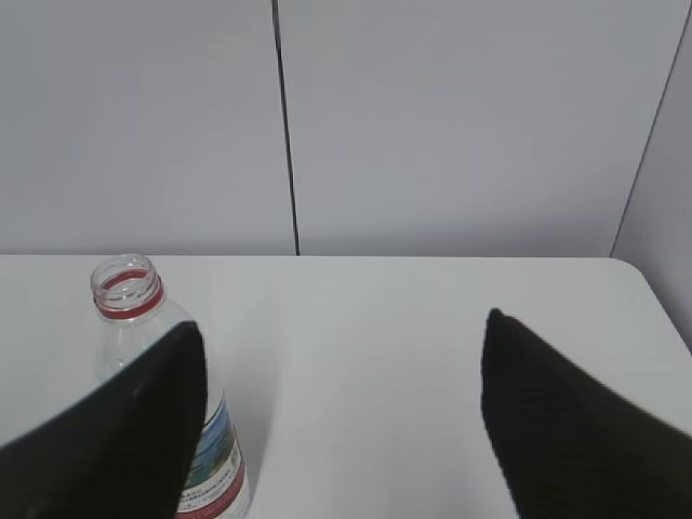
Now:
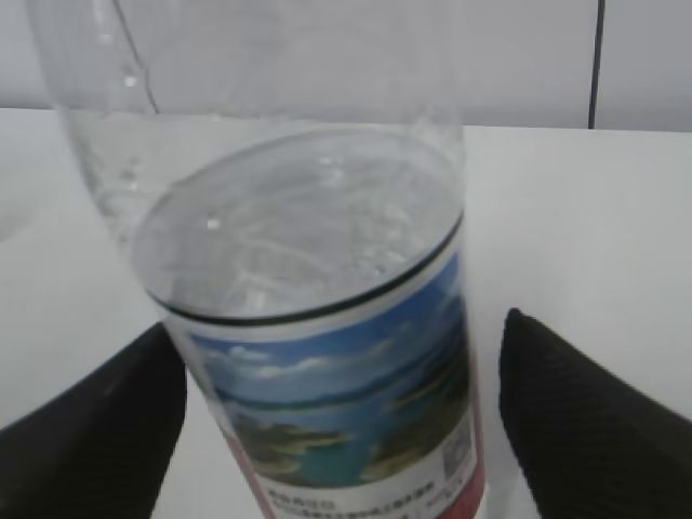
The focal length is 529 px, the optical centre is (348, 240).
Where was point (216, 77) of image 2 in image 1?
[32, 223]
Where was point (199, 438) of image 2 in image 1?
hidden
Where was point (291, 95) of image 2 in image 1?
[100, 234]
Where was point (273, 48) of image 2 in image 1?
[83, 205]
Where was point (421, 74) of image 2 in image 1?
[199, 221]
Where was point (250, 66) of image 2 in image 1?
[63, 216]
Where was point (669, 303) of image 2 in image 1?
[334, 368]
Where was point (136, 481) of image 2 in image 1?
on the gripper
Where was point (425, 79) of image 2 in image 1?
[202, 224]
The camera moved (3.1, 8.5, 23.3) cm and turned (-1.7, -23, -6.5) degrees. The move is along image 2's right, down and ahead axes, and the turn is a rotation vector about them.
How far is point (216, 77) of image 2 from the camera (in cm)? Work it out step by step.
Same point in image 1: (32, 223)
Lens distortion: small
Without the rotation = (32, 223) rotated by (1.7, 23, 6.5) degrees = (278, 191)
Shift in y = 191 - 77 = 114 px
Pixels from centre = 191 - 240 = -49 px
Depth = (focal length · move down - pixels from centre · move ahead) / shift = (529 · 8.5 - (-49) · 23.3) / 114 = (4496.5 - (-1141.7)) / 114 = 5638.2 / 114 = 49.5 cm
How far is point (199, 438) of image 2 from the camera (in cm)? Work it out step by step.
Same point in image 1: hidden, so can't triangulate
Estimated depth ≈ 21.3 cm
